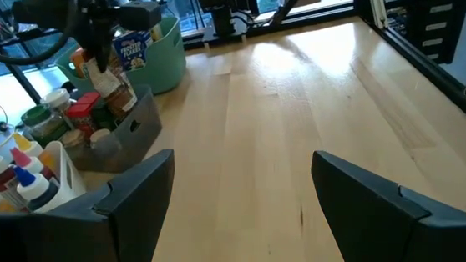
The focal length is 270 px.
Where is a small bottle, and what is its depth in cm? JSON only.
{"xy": [29, 163], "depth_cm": 32.7}
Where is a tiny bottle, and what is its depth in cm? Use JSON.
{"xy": [39, 191], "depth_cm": 29.8}
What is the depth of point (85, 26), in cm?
36.1
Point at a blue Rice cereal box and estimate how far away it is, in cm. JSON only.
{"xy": [132, 43], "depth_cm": 60.3}
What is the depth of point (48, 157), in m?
0.37
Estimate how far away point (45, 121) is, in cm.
42.4
